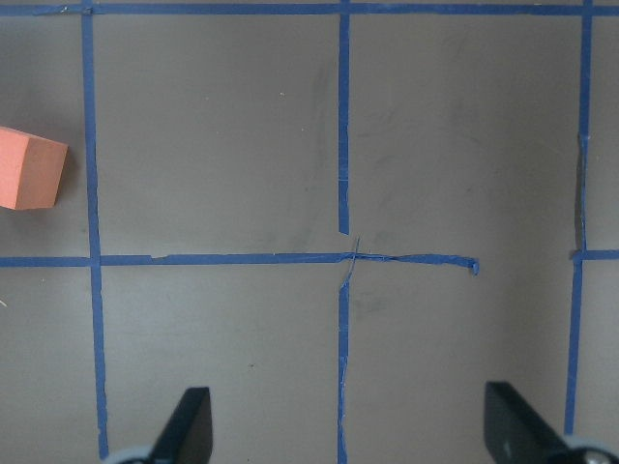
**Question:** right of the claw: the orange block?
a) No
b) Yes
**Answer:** a)

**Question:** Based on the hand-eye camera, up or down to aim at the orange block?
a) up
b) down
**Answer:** a)

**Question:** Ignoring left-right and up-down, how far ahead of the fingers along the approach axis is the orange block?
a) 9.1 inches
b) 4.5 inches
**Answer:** a)

